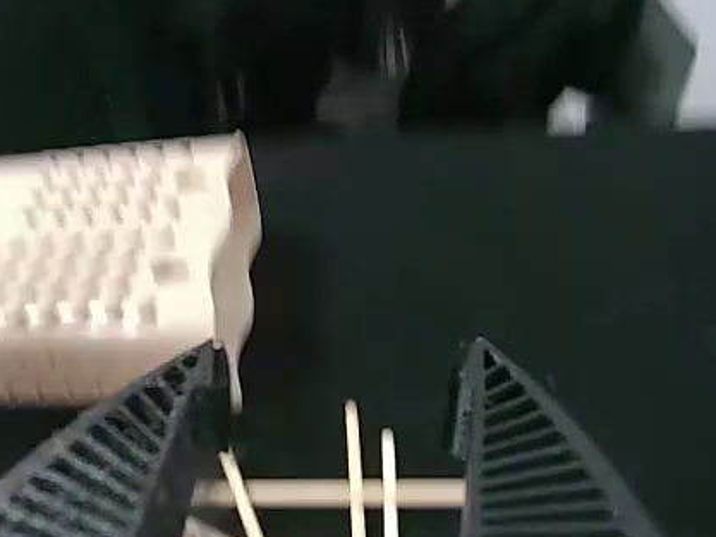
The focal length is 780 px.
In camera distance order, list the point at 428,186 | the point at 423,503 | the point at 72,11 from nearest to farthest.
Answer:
the point at 423,503 → the point at 428,186 → the point at 72,11

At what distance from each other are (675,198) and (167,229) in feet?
0.895

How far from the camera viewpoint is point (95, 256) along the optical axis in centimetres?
37.7

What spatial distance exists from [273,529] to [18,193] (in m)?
0.227

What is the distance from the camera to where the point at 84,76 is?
688mm

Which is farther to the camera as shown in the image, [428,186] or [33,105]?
[33,105]

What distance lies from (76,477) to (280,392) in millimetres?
293

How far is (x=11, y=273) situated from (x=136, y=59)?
368mm

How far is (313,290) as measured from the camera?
42.3cm

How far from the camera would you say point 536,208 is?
44.6cm

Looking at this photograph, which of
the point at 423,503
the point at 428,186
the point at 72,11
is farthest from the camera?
the point at 72,11

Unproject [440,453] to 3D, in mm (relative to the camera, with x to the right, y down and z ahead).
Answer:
(36, 82, 361)

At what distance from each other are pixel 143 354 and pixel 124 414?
0.840 ft

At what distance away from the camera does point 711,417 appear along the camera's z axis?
0.362m

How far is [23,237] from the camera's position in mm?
392

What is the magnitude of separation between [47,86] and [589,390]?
55.2cm

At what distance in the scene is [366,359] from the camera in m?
0.394

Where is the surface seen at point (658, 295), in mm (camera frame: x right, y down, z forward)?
(146, 13, 403)

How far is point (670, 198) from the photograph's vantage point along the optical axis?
1.452ft

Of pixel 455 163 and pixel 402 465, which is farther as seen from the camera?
pixel 455 163

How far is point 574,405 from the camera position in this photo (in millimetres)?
370

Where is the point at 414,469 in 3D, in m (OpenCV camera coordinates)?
(0.024, 0.089, 0.358)
